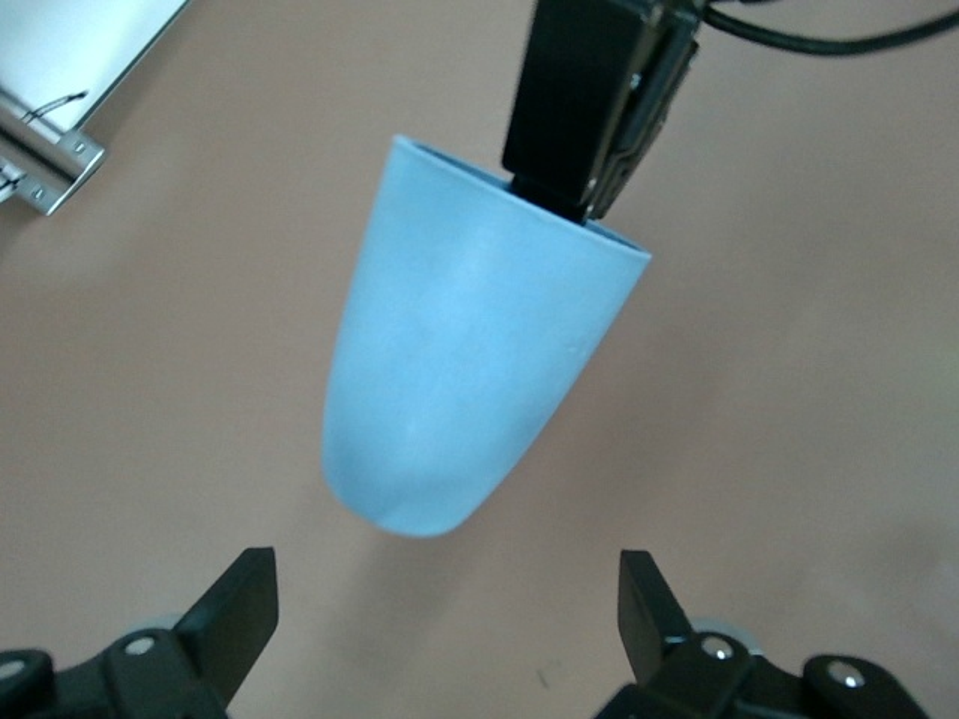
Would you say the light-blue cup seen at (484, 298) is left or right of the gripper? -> right
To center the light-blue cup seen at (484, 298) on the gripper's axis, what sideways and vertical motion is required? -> 0.4 inches right, then 3.2 inches up
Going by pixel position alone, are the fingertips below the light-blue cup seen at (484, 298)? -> yes
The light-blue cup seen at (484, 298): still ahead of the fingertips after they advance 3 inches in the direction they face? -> no
